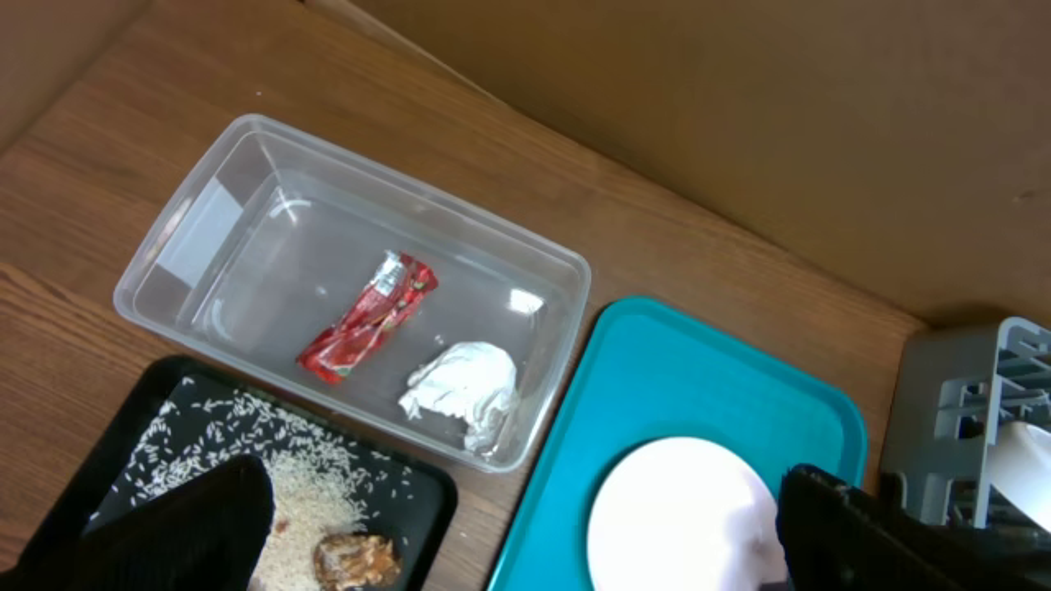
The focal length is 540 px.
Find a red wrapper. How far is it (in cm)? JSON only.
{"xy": [403, 281], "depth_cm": 47.8}
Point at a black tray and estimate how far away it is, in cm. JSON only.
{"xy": [411, 499], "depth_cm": 46.1}
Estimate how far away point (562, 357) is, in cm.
42.2
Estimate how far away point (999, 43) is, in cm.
33.1
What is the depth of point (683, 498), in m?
0.499
